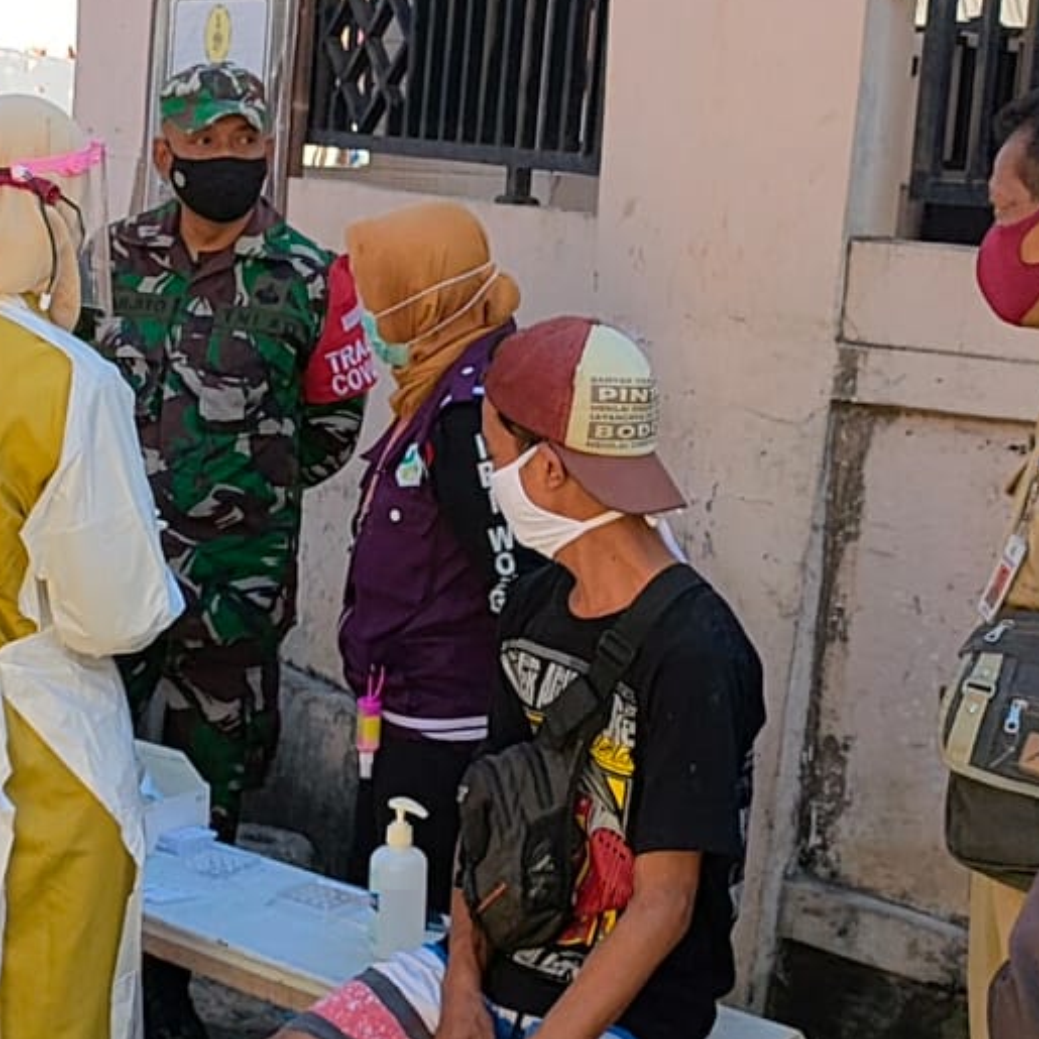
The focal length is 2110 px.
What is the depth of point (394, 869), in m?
3.350
